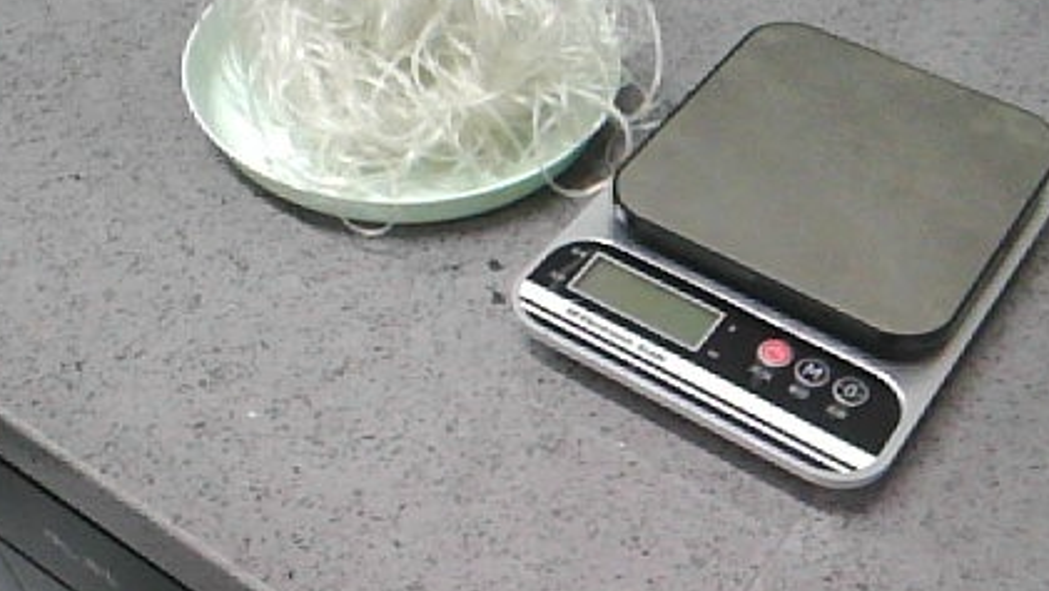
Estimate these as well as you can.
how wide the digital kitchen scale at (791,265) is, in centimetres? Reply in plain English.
The digital kitchen scale at (791,265) is approximately 14.0 centimetres in width.
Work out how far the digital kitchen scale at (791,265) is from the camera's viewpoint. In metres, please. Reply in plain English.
The digital kitchen scale at (791,265) is at a depth of 0.432 metres.
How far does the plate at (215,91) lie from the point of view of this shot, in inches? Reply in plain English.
Looking through the camera, the plate at (215,91) is about 20.3 inches away.
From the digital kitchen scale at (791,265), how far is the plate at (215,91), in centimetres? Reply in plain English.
The digital kitchen scale at (791,265) and the plate at (215,91) sit about 25.5 centimetres from each other.
